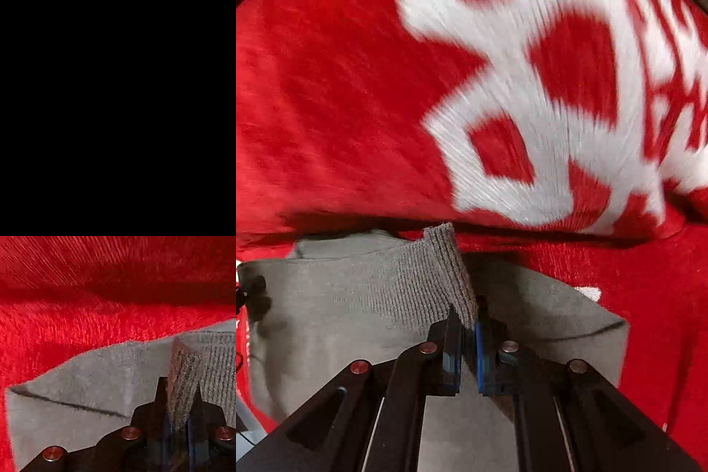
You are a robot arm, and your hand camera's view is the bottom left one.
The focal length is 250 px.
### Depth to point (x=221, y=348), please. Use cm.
15.6 centimeters

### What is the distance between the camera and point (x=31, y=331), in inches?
9.6 inches

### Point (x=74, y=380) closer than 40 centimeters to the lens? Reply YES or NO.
YES

